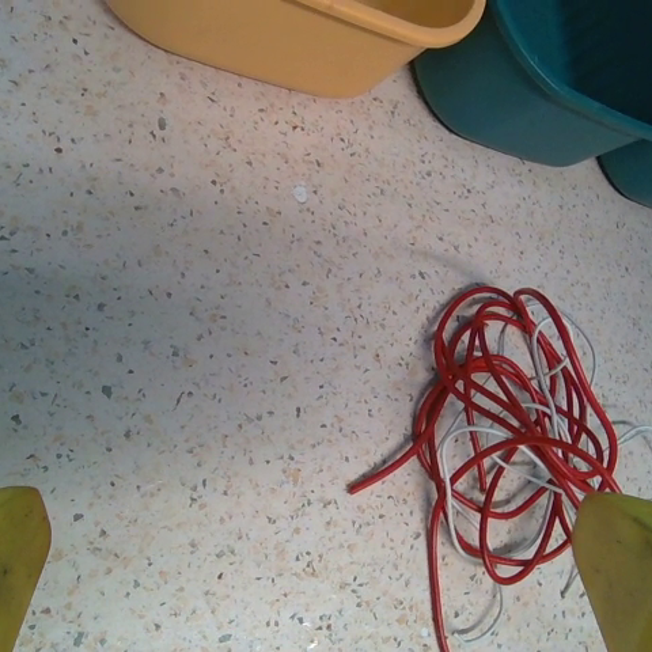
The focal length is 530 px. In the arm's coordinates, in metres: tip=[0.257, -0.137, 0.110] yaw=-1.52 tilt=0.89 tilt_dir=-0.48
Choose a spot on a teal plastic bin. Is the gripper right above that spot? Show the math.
Teal plastic bin: at (556, 82)
Where the gripper would land: (153, 494)
Offset right in the image ≈ 0.146 m
Offset up in the image ≈ 0.174 m
Image right, in the arm's axes = (cos(yaw), sin(yaw)) = (cos(-1.52), sin(-1.52)) = (0.051, -0.999)
Image up, in the arm's axes = (-sin(yaw), cos(yaw)) = (0.999, 0.051)
Move = offset right · image right + offset up · image up = 0.146 · (0.051, -0.999) + 0.174 · (0.999, 0.051) = (0.181, -0.137) m
Goal = tip + move = (0.257, -0.137) + (0.181, -0.137) = (0.438, -0.274) m
Distance to move = √(0.181² + (-0.137)²) = 0.227 m
Lined up (within 0.02 m)? 0.227 ≥ 0.02, so no
